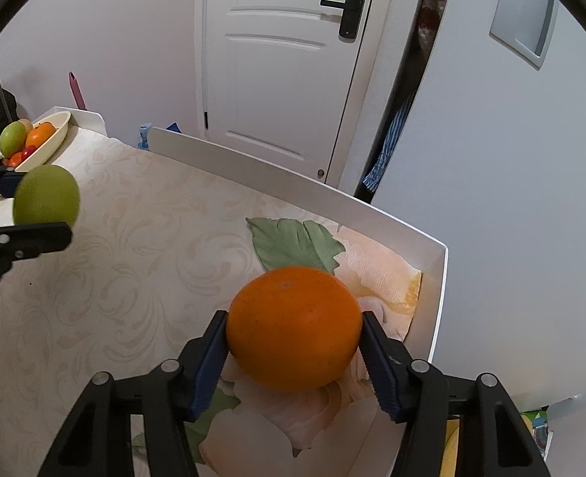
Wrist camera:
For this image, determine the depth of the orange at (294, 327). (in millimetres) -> 86 mm
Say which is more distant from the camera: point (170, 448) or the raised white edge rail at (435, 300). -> The raised white edge rail at (435, 300)
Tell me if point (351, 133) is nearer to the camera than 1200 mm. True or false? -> True
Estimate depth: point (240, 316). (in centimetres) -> 9.5 cm
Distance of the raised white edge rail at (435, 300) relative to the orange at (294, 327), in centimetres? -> 8.0 cm
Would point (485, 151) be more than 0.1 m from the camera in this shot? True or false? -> True
